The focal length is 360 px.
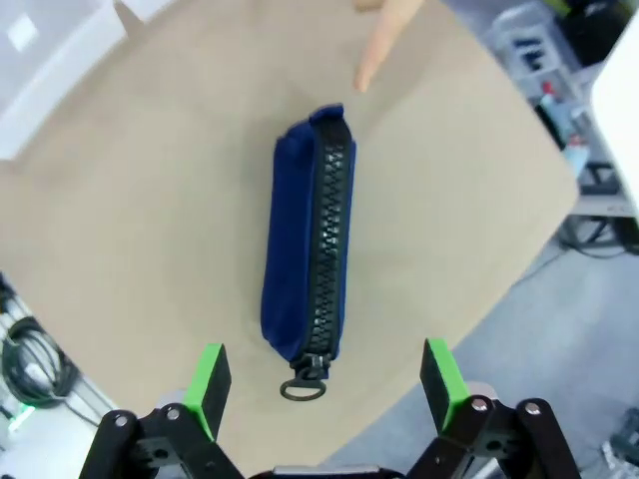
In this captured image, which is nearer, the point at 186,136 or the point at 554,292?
the point at 186,136

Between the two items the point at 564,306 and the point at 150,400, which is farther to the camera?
the point at 564,306

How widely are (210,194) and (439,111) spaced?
0.25 m

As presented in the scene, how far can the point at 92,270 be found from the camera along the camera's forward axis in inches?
12.65

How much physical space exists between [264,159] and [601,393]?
244.6cm

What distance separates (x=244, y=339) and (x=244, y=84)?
0.25m

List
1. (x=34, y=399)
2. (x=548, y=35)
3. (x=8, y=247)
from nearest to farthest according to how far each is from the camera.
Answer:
(x=8, y=247) → (x=34, y=399) → (x=548, y=35)

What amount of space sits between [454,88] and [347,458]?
158.3 centimetres

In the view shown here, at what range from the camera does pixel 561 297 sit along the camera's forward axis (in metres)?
1.48

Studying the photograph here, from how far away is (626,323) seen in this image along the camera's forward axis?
159.8 centimetres

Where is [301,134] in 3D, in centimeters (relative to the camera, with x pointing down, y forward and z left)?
(-9.0, 28.4, 1.5)

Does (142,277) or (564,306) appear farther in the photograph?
(564,306)

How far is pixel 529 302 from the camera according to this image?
145.9cm

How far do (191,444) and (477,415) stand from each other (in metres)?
0.08

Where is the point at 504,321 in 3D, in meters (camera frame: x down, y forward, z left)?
(0.336, 1.450, -0.823)

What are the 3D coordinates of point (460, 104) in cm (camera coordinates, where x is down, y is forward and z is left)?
(-15.6, 35.9, -15.5)

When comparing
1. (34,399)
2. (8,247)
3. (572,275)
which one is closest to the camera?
(8,247)

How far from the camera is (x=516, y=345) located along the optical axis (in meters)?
1.47

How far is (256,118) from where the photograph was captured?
1.090 ft

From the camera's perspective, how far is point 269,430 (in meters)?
0.36

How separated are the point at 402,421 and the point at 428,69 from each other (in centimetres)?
151.5

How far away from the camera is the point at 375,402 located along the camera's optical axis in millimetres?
378

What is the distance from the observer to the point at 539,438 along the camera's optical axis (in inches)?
2.87
